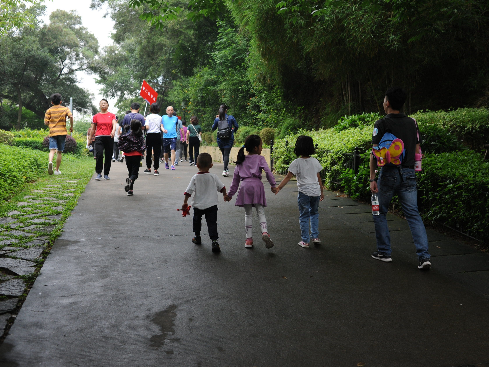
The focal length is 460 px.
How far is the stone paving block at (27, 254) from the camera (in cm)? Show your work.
Edge pixels: (8, 256), (42, 247)
Physical span ≈ 33.2 cm
Span in the image = √((42 - 8)² + (256 - 247)²) = 35 px
Distance from the camera = focal length · physical span / span in the image = 460 · 33.2 / 35 = 436.3 cm
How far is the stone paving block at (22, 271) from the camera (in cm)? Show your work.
Edge pixels: (8, 269), (35, 269)
Physical span ≈ 22.5 cm
Span in the image = 35 - 8 = 27 px
Distance from the camera = focal length · physical span / span in the image = 460 · 22.5 / 27 = 383.3 cm
